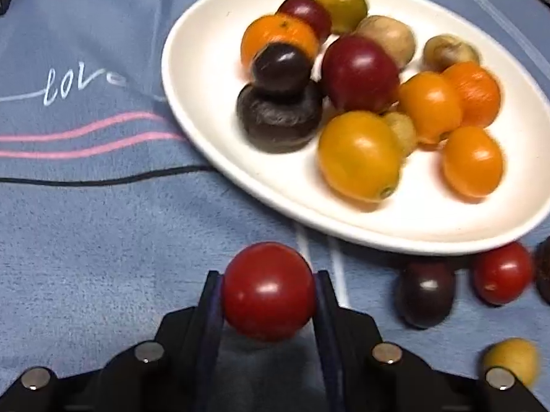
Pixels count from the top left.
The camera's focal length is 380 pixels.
### Moving a pointer leftward across the image, is the small red tomato @ column 267, row 287 reached after the red fruit @ column 360, row 77?
Yes

### To get the small red tomato @ column 267, row 287 sharp after focusing on the red fruit @ column 360, row 77, would the focus have to move closer in?
Yes

### When the tan round fruit @ column 395, row 35 and the small red tomato @ column 267, row 287 are slid together sideways, which edge of the tan round fruit @ column 395, row 35 makes contact, left or right?
Left

### Is the horizontal gap from the red fruit @ column 360, row 77 to the right edge bigger than half the image width?
No

### With fake shallow focus locked on the nearest part of the scene, which of the tan round fruit @ column 395, row 35 or the small red tomato @ column 267, row 287 would look crisper?
The small red tomato

